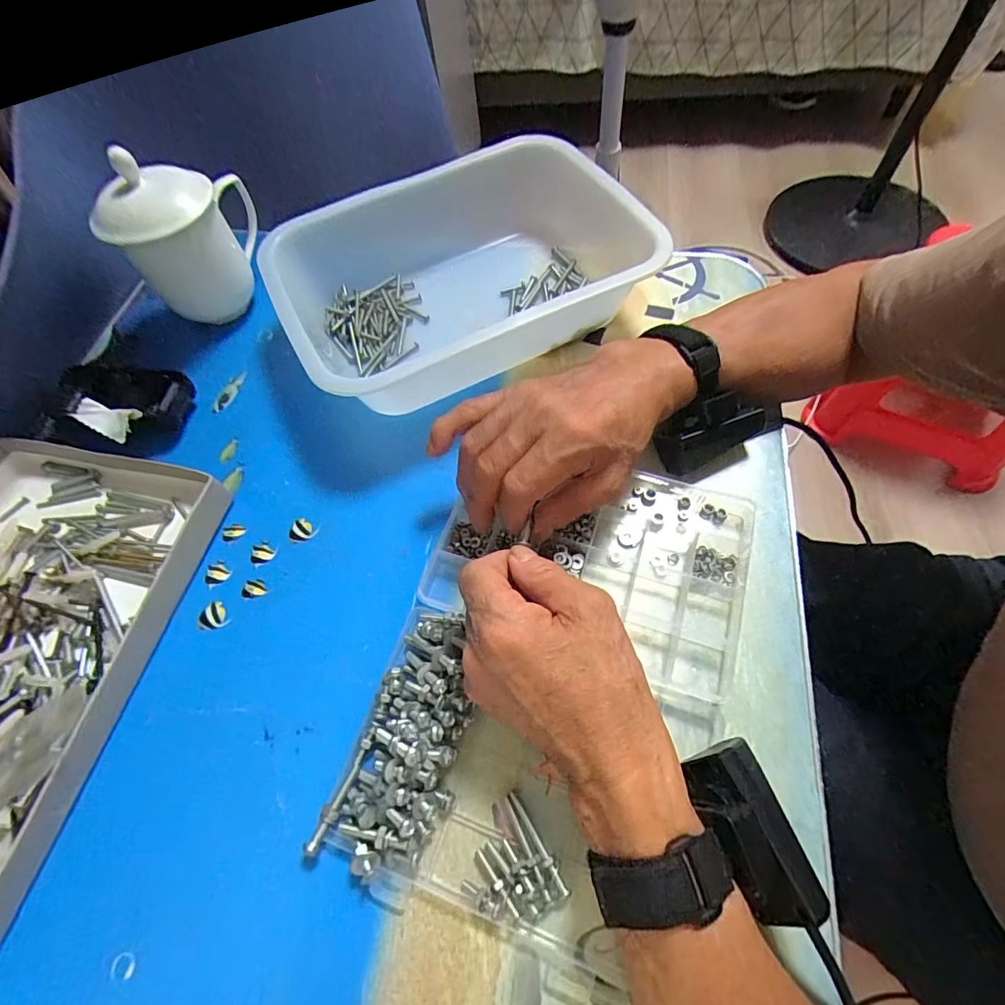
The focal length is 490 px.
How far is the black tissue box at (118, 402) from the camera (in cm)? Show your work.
Endpoints: (59, 395), (195, 407)
Actual size ≈ 10.8 cm
Size in the image = √((195 - 59)² + (407 - 395)²) = 137 px
Distance from the camera = focal length × actual size / size in the image = 490 × 10.8 / 137 = 38.6 cm
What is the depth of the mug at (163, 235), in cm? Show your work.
Endpoints: (90, 215), (253, 255)
Actual size ≈ 14.6 cm
Size in the image = √((253 - 90)² + (255 - 215)²) = 168 px
Distance from the camera = focal length × actual size / size in the image = 490 × 14.6 / 168 = 42.6 cm
